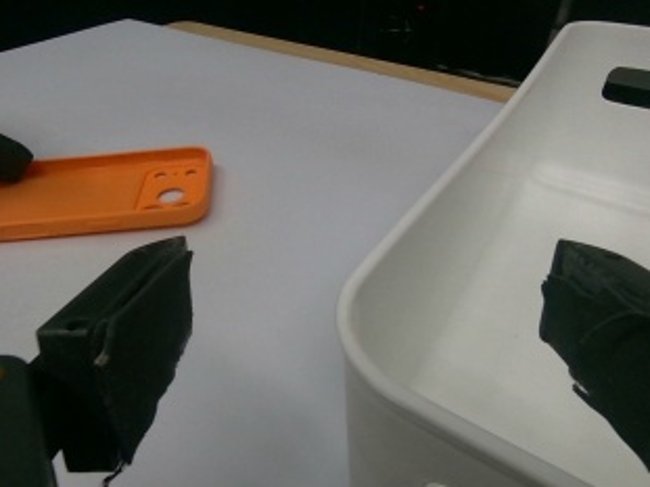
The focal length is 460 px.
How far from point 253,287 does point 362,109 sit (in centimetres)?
22.4

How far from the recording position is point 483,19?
2.049 metres

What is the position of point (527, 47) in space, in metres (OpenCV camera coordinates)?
(0.905, -0.877, 2.015)

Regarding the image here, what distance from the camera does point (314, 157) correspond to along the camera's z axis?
327 millimetres

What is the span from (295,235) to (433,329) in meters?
0.098

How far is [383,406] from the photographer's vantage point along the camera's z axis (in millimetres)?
78

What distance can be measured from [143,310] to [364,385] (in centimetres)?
4.0

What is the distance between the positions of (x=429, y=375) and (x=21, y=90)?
45.3 centimetres

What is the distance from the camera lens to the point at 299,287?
227 millimetres

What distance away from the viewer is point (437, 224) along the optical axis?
0.134 meters

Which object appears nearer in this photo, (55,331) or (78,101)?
(55,331)

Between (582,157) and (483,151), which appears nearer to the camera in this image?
(483,151)

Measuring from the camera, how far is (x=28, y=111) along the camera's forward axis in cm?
38.7

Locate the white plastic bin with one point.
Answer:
[548,241]

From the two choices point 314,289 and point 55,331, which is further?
point 314,289

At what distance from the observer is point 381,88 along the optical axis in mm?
428

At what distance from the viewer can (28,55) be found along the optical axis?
0.502 meters

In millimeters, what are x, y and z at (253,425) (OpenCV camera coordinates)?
(-27, 69, 172)
